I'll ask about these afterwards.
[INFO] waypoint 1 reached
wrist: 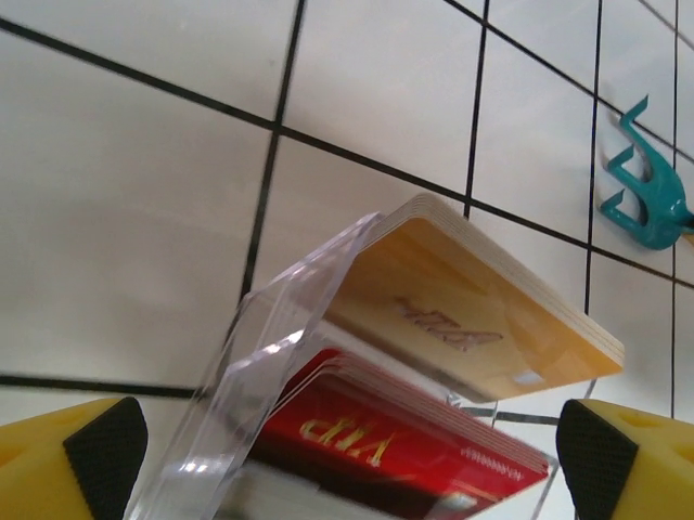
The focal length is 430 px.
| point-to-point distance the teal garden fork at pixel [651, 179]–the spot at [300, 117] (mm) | 250 |
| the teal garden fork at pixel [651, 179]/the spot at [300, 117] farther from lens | teal garden fork at pixel [651, 179] |
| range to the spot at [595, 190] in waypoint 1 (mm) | 263 |
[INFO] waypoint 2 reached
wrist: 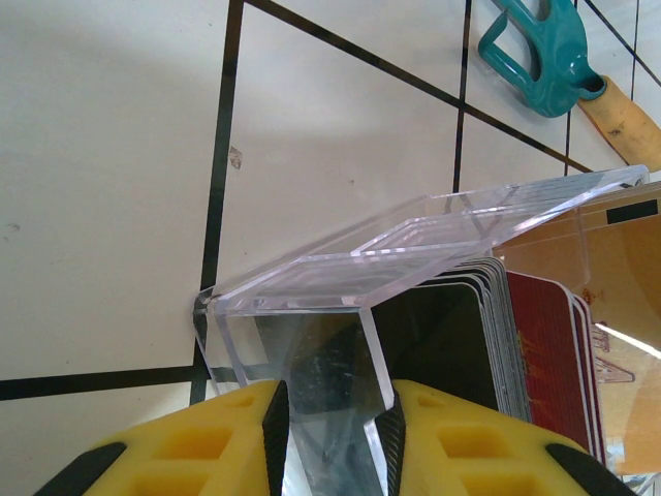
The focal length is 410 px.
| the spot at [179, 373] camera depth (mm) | 100 |
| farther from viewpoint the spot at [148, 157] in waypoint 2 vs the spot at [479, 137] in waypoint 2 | spot at [479, 137] in waypoint 2 |
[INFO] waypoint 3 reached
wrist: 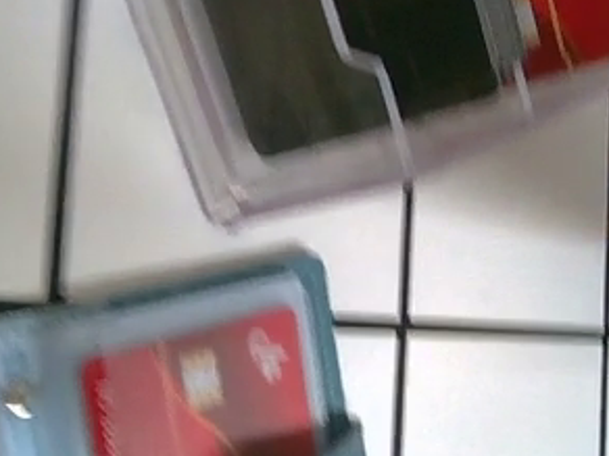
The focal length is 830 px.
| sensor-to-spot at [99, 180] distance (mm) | 168 |
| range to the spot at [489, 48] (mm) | 161 |
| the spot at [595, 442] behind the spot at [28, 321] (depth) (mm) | 127 |
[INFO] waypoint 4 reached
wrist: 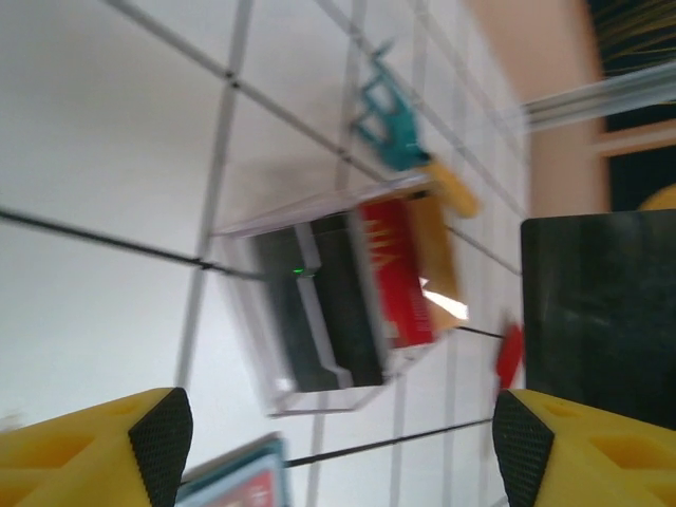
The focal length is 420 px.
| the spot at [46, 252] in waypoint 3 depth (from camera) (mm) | 160 |
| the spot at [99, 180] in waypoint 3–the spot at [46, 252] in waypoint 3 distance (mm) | 19 |
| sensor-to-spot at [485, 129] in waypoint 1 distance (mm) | 219 |
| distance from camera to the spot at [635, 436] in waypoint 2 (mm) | 127 |
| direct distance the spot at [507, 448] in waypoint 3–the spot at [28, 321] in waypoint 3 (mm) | 157 |
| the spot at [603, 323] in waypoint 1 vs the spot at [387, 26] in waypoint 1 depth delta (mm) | 60 |
